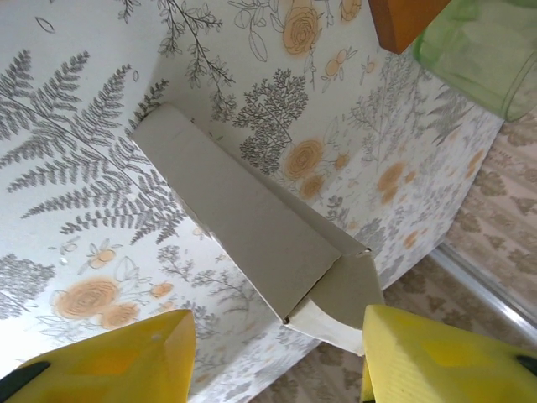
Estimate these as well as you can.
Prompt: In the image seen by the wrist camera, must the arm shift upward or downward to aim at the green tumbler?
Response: up

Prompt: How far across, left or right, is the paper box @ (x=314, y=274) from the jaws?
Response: right by 1.1 cm

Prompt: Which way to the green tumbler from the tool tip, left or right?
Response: right

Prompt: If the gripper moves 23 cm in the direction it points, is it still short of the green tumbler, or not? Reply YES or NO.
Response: NO

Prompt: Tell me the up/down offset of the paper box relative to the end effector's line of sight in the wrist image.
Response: up by 0.8 cm

